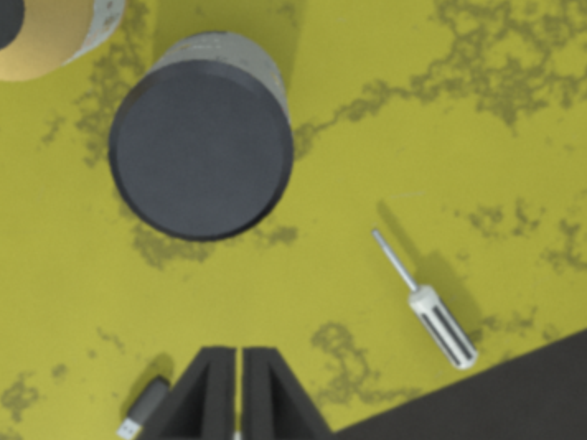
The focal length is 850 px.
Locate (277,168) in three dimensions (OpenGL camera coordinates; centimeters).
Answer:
(-0.6, 1.8, -29.8)

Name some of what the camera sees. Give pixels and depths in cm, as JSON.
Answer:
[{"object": "plug", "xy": [144, 406], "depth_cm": 44.8}, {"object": "can", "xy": [203, 139], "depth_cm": 29.4}, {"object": "bottle", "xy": [20, 5], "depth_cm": 26.0}, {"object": "screwdriver", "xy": [434, 315], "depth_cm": 43.5}]

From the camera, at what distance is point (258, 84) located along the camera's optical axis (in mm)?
292

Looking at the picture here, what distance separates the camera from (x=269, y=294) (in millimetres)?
444

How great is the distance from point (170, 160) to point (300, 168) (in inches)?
5.37

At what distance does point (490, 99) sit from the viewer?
418 mm

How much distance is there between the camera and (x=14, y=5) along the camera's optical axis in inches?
9.96

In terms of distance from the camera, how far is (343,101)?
415 mm

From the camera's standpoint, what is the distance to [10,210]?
42.5 cm

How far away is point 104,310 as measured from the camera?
1.454ft

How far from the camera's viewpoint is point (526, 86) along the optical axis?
16.40 inches

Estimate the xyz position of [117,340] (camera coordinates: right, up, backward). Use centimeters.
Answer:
(-9.4, -6.4, -44.8)
